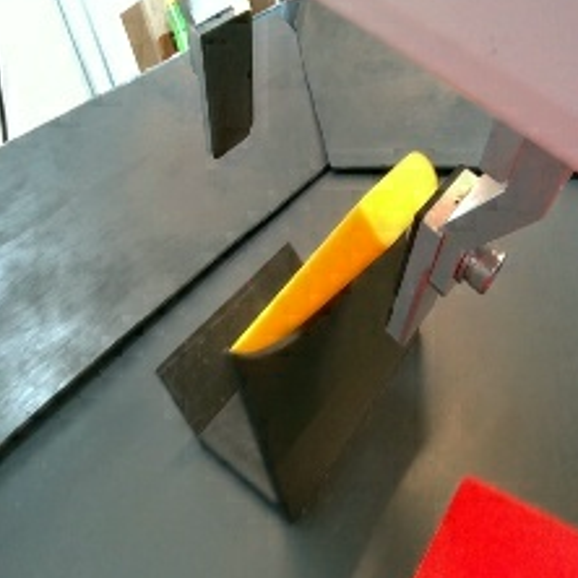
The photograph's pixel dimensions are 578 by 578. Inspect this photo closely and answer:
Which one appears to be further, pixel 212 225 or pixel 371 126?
pixel 371 126

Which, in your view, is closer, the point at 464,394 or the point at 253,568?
the point at 253,568

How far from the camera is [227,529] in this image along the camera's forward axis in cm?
19.6

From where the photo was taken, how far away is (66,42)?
0.493 meters

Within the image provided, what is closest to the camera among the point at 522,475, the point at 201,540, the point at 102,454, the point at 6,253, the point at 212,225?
the point at 522,475

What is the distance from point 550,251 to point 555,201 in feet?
0.179

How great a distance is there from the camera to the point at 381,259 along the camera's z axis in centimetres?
21.2

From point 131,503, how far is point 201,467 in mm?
43

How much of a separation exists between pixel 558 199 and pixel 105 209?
0.388m

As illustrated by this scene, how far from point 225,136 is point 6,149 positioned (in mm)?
342

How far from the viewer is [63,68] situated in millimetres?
497

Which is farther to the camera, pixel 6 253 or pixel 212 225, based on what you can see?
pixel 212 225

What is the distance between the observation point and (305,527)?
0.184m

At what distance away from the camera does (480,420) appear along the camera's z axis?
0.194 m

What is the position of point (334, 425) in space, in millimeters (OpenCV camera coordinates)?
(22, 51, 201)

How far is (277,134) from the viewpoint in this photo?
49.8cm

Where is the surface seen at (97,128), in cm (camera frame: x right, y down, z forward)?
(-20.3, -12.7, 42.8)

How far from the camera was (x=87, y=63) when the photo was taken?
50.1 cm

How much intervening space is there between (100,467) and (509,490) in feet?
0.764

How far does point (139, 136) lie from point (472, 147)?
0.336m

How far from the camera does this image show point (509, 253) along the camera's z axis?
275 mm

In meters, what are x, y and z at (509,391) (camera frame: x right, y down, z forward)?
(0.108, 0.038, 0.200)

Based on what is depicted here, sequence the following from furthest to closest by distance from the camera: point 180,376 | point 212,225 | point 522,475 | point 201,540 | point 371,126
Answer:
point 371,126
point 212,225
point 180,376
point 201,540
point 522,475
